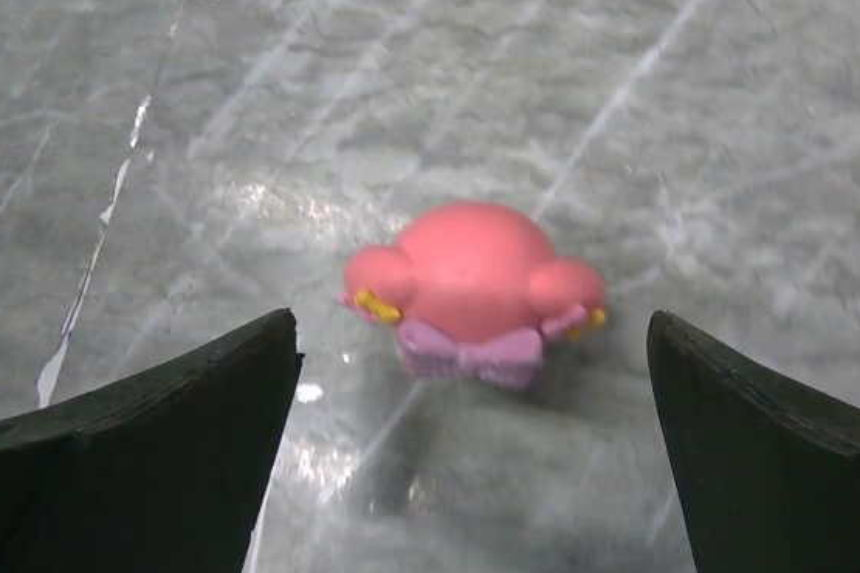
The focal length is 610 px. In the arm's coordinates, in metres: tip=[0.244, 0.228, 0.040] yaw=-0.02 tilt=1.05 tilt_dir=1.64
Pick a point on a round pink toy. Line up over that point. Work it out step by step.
Round pink toy: pixel (467, 290)
Going straight down, the gripper lands at: (470, 327)
Gap right in the picture: about 0.004 m
Gap up in the picture: about 0.007 m
Picture right, in the arm's axes = (cos(yaw), sin(yaw)) = (cos(-0.02), sin(-0.02)) = (1.000, -0.020)
Picture up, in the arm's axes = (-sin(yaw), cos(yaw)) = (0.020, 1.000)
Move = gap right * picture right + gap up * picture up = 0.004 * (1.000, -0.020) + 0.007 * (0.020, 1.000) = (0.004, 0.007) m
Target = tip + move = (0.244, 0.228) + (0.004, 0.007) = (0.248, 0.235) m
Distance to move = sqrt(0.004^2 + 0.007^2) = 0.008 m
Lined up before the move (within 0.02 m)? 0.008 < 0.02, so yes
